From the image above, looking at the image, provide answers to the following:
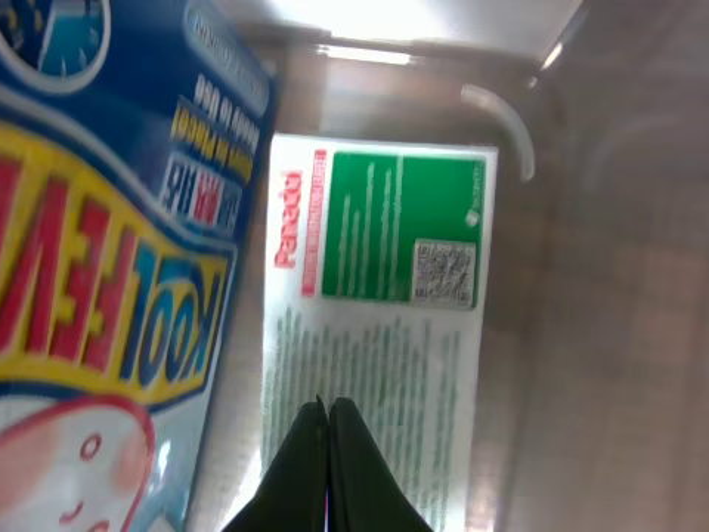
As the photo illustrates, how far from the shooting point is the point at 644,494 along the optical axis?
13.1 cm

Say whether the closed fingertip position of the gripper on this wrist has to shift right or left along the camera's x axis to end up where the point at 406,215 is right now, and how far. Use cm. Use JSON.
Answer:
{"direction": "right", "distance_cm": 1.8}

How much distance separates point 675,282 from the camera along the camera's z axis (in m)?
0.13

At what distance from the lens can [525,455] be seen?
0.13m

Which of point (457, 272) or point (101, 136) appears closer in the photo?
point (101, 136)

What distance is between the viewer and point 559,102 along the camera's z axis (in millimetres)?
137

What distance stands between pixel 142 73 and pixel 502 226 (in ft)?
0.32

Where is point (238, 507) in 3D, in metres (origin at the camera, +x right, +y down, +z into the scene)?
(-0.034, 0.071, 0.138)

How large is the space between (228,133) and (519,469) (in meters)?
0.12

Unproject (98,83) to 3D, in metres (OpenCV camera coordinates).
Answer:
(-0.040, -0.028, 0.071)

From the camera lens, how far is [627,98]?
13.6cm

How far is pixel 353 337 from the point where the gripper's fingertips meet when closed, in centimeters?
2.4

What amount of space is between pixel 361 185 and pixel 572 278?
0.220 ft

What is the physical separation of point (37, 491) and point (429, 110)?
0.417 feet

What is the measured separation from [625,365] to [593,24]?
9.5cm

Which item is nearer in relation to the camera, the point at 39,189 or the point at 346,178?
the point at 39,189

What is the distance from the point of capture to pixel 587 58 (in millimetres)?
138

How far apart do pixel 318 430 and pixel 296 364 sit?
34mm

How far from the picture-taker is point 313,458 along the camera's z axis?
0.07m

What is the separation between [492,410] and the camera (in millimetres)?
135

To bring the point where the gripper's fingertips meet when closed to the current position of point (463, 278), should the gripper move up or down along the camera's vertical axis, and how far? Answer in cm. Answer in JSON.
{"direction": "up", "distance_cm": 3.2}

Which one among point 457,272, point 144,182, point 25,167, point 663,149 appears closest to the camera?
point 25,167

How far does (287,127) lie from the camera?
142 millimetres

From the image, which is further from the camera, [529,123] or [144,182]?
[529,123]

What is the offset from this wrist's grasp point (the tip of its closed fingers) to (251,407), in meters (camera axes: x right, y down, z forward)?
(-0.024, 0.007, 0.044)

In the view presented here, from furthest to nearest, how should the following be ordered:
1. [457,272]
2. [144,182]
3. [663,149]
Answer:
[663,149] > [457,272] > [144,182]

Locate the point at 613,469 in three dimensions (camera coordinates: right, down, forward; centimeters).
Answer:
(6.9, 5.5, 13.2)
